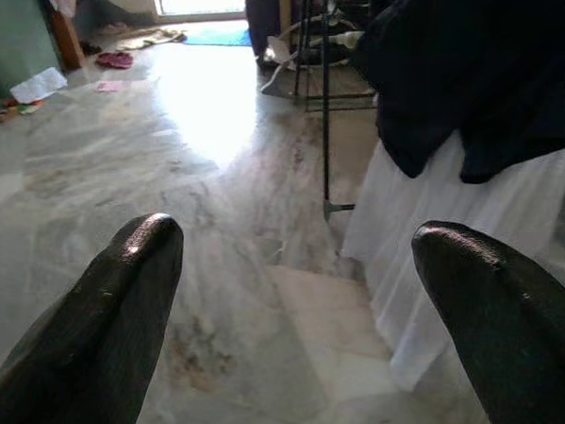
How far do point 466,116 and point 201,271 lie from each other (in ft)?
2.506

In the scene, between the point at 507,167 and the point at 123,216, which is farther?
the point at 123,216

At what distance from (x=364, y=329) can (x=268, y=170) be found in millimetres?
689

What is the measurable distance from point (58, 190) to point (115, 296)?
1.455m

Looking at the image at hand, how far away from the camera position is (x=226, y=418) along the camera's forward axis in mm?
777

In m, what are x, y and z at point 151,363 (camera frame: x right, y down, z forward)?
(-0.028, 0.033, 0.083)

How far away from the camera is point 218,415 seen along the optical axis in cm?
78.1

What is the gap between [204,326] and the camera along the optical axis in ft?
3.018

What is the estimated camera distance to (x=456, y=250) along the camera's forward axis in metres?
0.087

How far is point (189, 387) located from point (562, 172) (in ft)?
2.509

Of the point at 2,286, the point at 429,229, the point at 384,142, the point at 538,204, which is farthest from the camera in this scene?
the point at 2,286

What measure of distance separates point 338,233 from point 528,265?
1085 mm

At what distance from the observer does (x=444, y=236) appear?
0.302ft

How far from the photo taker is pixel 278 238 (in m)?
1.138

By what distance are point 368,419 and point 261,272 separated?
1.424ft

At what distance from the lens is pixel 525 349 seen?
0.211 ft

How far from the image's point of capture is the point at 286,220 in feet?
3.921

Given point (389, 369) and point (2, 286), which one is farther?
point (2, 286)

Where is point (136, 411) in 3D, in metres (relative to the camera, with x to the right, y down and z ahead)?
(-0.029, 0.039, 0.076)

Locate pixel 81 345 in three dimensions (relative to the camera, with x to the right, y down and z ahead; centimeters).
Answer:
(-2.9, 2.0, 5.6)

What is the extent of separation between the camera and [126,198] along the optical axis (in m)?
1.279

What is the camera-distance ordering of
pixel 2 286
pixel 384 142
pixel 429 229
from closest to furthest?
pixel 429 229, pixel 384 142, pixel 2 286
